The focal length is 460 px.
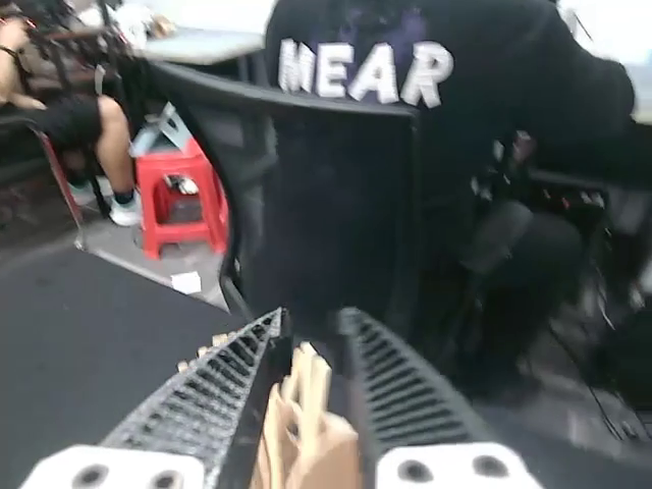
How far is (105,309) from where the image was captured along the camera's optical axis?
20.10 inches

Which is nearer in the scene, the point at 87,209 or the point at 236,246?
the point at 236,246

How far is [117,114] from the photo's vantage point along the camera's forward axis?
1638 mm

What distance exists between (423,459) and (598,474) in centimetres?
36.3

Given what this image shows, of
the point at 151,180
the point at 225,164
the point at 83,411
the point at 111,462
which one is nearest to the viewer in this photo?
the point at 111,462

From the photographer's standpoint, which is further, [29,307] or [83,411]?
[29,307]

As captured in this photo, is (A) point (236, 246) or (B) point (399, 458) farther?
(A) point (236, 246)

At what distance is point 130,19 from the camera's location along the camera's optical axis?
5.845 ft

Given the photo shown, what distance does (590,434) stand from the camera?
995 mm

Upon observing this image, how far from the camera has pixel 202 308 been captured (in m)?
0.504

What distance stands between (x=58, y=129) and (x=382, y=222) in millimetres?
1401

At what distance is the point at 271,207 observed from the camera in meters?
0.689

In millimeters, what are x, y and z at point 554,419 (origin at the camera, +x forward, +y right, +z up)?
(1027, 518, -401)

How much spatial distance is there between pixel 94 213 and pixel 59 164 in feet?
0.944

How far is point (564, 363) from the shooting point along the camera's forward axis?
1.140 meters

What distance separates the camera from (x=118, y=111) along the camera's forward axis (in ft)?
5.395

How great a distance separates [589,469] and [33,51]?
2028 mm

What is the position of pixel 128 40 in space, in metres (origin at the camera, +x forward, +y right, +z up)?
(1.764, -0.726, 0.749)

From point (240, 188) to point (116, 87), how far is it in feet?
4.434

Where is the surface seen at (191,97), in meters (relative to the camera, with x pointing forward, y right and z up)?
(0.645, -0.180, 0.195)

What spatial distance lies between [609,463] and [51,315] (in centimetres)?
54.4

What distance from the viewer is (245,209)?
29.01 inches

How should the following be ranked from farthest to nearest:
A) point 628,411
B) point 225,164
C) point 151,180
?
point 151,180, point 628,411, point 225,164
